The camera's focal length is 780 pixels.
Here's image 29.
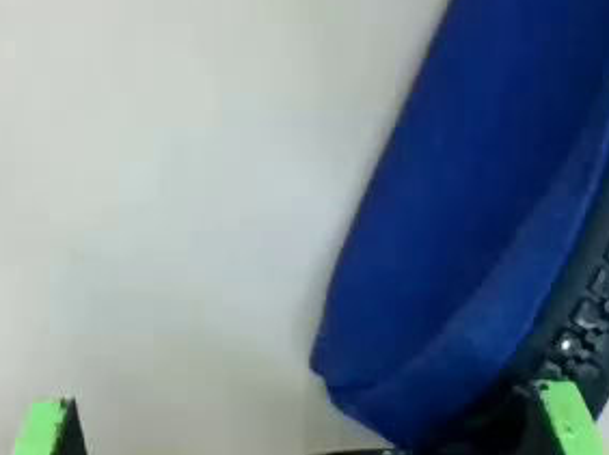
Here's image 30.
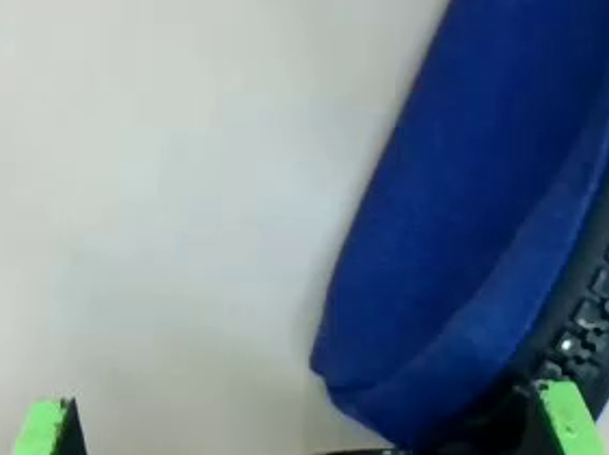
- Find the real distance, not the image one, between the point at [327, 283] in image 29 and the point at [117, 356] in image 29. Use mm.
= 70
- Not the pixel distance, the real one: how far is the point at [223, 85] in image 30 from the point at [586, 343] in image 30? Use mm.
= 143
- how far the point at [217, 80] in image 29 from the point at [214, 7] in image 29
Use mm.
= 25
